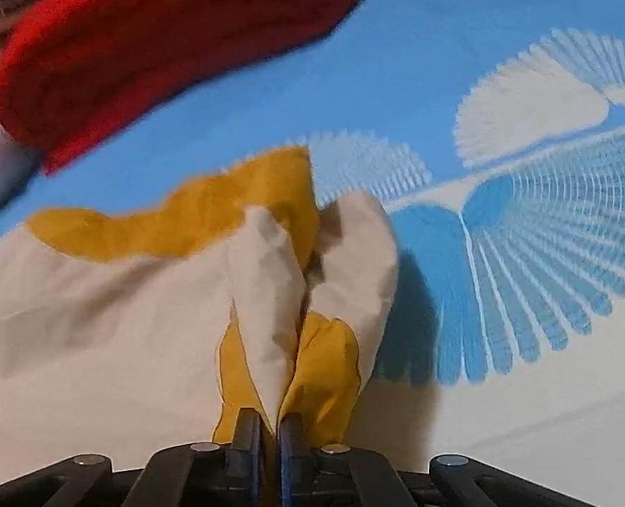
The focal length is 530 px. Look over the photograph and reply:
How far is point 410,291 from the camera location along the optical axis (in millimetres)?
276

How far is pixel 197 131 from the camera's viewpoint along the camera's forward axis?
60.5cm

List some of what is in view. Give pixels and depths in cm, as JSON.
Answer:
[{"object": "garment", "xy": [78, 333], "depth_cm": 23.1}]

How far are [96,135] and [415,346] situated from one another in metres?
0.660

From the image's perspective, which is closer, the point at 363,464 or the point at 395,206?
the point at 363,464

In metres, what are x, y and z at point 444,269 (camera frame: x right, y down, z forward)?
(0.071, 0.008, 0.279)

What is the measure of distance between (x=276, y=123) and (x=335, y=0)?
0.255 m

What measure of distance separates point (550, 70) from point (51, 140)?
70.1 centimetres

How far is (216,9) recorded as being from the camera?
0.641 m

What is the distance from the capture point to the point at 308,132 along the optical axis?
0.485 meters

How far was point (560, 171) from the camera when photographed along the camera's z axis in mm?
303

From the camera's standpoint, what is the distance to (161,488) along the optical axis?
0.076 metres

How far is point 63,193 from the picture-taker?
67.0 cm

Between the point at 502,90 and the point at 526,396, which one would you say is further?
the point at 502,90

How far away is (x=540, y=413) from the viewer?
196 millimetres

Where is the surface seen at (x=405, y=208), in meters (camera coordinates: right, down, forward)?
(0.060, -0.029, 0.340)

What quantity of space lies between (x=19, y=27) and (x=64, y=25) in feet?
0.471

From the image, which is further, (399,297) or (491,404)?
(399,297)
